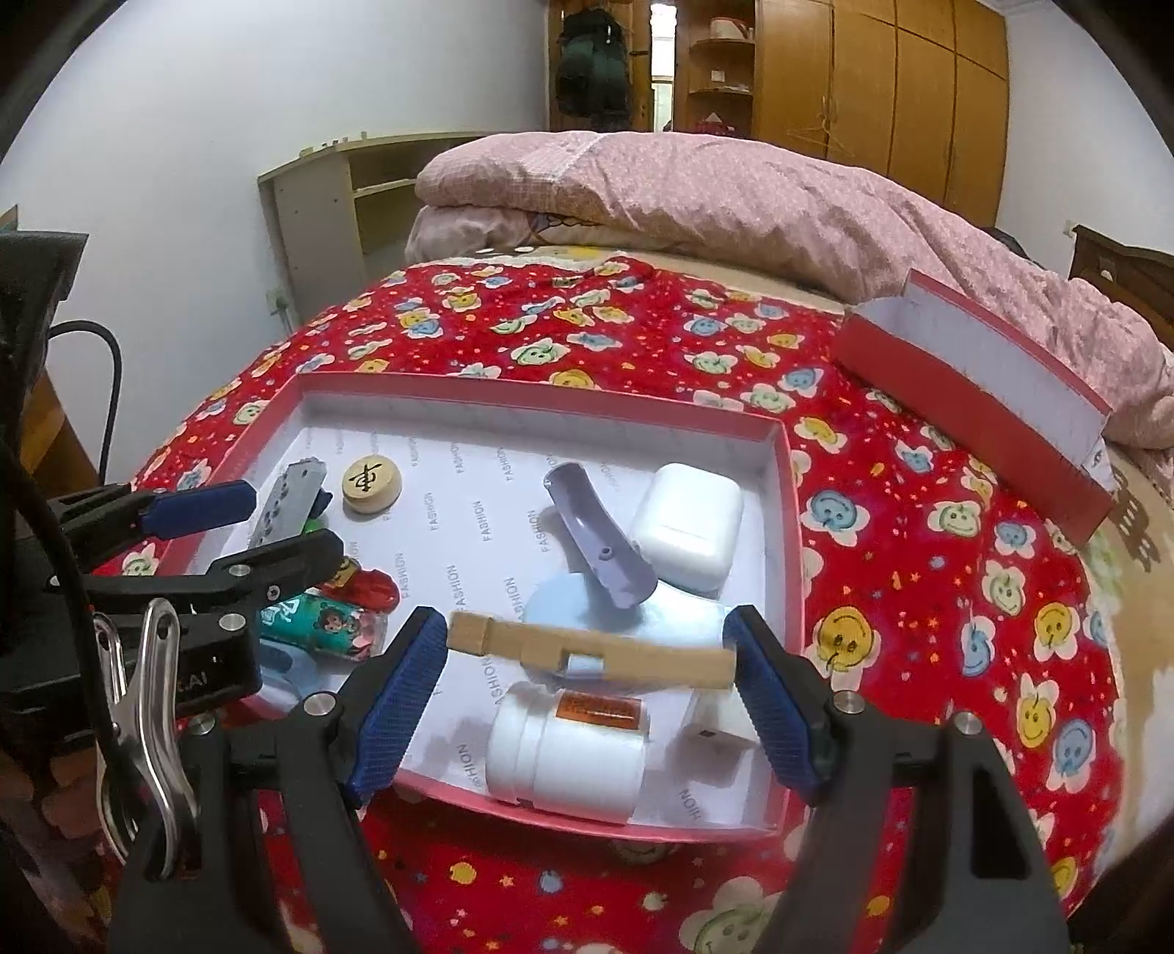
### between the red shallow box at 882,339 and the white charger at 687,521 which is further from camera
the red shallow box

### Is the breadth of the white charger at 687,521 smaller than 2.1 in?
yes

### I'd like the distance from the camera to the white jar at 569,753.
around 10.6 cm

